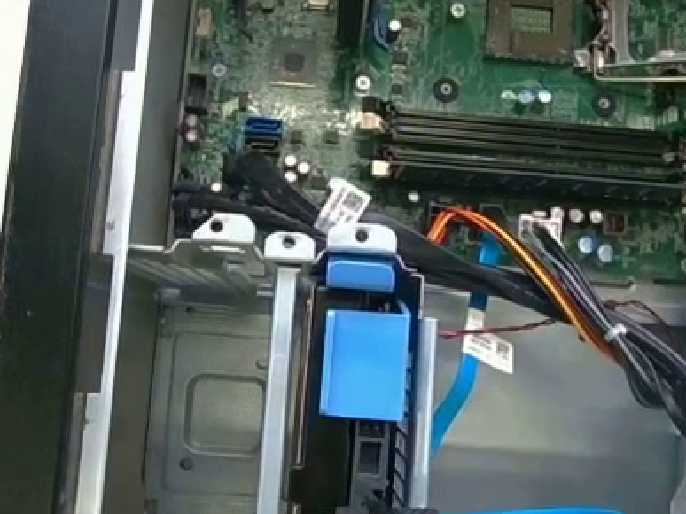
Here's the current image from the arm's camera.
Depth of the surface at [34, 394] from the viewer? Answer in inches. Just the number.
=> 6.0
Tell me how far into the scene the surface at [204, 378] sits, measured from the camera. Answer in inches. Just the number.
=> 12.7
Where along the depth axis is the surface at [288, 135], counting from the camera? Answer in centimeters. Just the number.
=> 32.2
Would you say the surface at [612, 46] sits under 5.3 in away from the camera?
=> no
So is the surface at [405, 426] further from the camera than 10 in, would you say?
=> no
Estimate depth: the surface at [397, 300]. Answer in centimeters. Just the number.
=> 18.0
